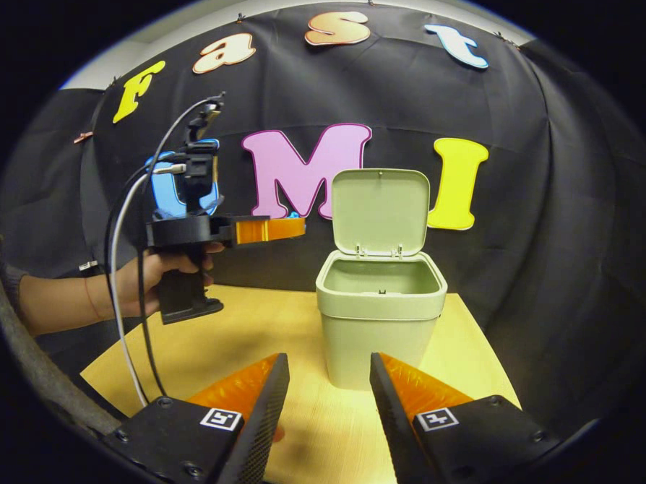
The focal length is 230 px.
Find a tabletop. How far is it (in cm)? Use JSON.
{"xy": [229, 338], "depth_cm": 57.8}
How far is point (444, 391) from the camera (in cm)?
8.8
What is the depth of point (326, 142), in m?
0.522
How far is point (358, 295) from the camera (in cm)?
32.3
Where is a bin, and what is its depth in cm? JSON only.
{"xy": [380, 308], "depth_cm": 31.6}
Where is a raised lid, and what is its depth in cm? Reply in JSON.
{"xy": [380, 209], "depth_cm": 43.3}
